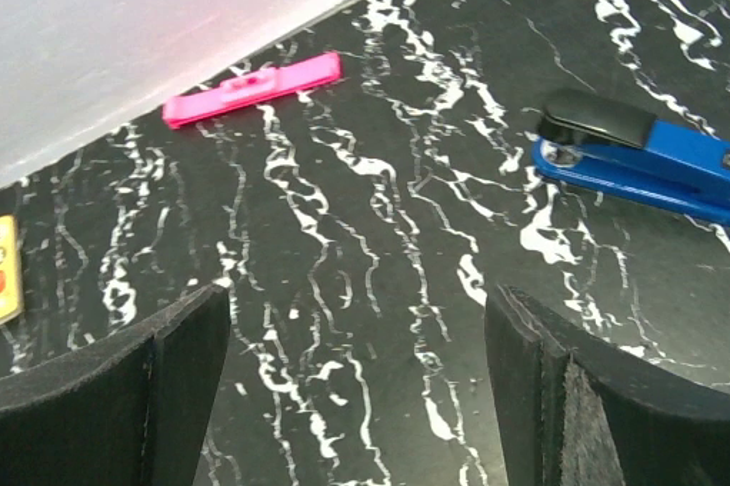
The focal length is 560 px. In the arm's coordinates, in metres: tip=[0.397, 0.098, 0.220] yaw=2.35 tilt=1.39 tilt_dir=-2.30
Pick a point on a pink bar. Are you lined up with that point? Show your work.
Pink bar: at (269, 83)
Spot straight below the gripper: (477, 423)
Offset right in the picture ≈ -0.149 m
Offset up in the picture ≈ 0.281 m
Picture right, in the arm's axes = (cos(yaw), sin(yaw)) = (cos(2.35), sin(2.35)) = (-0.703, 0.711)
Picture up, in the arm's axes = (-sin(yaw), cos(yaw)) = (-0.711, -0.703)
Move = offset right × picture right + offset up × picture up = -0.149 × (-0.703, 0.711) + 0.281 × (-0.711, -0.703) = (-0.095, -0.303) m
Goal = tip + move = (0.397, 0.098) + (-0.095, -0.303) = (0.302, -0.205) m
Length of the move = √((-0.095)² + (-0.303)²) = 0.318 m
Lined up (within 0.02 m)? 0.318 ≥ 0.02, so no
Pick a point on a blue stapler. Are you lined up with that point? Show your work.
Blue stapler: at (603, 145)
Spot straight below the gripper: (477, 423)
Offset right in the picture ≈ 0.093 m
Offset up in the picture ≈ 0.140 m
Picture right, in the arm's axes = (cos(yaw), sin(yaw)) = (cos(2.35), sin(2.35)) = (-0.703, 0.711)
Picture up, in the arm's axes = (-sin(yaw), cos(yaw)) = (-0.711, -0.703)
Move = offset right × picture right + offset up × picture up = 0.093 × (-0.703, 0.711) + 0.140 × (-0.711, -0.703) = (-0.165, -0.032) m
Goal = tip + move = (0.397, 0.098) + (-0.165, -0.032) = (0.232, 0.066) m
Length of the move = √((-0.165)² + (-0.032)²) = 0.168 m
Lined up (within 0.02 m)? 0.168 ≥ 0.02, so no
